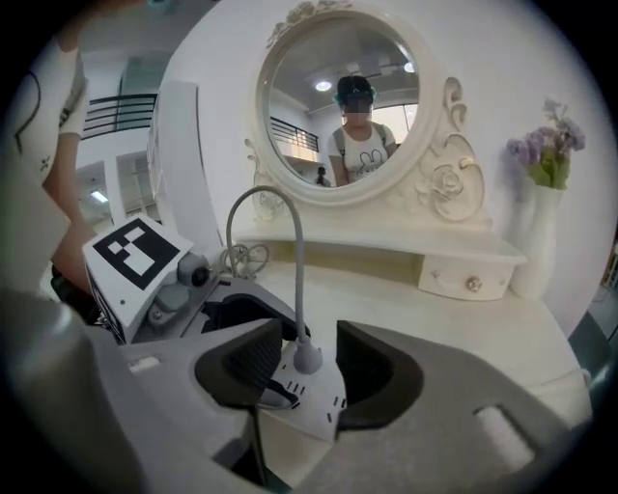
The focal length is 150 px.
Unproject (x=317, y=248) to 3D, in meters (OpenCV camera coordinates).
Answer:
(0.019, 0.004, 0.434)

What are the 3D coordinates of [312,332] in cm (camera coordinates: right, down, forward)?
(0.2, 12.6, 19.7)

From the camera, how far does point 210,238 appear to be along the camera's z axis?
0.83 meters

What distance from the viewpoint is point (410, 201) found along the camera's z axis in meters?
0.27

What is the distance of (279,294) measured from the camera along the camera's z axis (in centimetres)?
29.4

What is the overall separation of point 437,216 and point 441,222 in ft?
0.05

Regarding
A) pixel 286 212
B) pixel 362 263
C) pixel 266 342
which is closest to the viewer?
pixel 266 342

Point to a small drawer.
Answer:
[468, 281]

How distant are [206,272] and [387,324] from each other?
0.759 feet

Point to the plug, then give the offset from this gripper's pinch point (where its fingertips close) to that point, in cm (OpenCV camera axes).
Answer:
[307,359], offset (0.3, 6.0, 1.8)

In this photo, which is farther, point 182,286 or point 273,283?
point 273,283

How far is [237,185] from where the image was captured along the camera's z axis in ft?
1.88

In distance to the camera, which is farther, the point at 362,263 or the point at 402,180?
the point at 362,263

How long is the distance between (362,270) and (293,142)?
4905mm

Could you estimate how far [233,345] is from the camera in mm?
57

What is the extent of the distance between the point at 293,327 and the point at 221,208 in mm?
851

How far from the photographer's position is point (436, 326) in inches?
5.97

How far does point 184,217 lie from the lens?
68.9 centimetres

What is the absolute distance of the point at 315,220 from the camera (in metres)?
0.42
